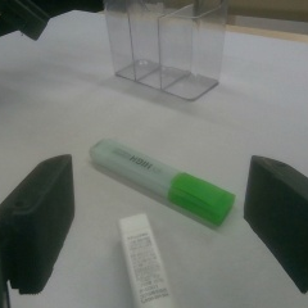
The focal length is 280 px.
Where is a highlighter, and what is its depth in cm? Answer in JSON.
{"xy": [160, 179], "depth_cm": 20.0}
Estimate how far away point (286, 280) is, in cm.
15.3
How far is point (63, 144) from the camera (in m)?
0.265
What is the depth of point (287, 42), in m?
0.397
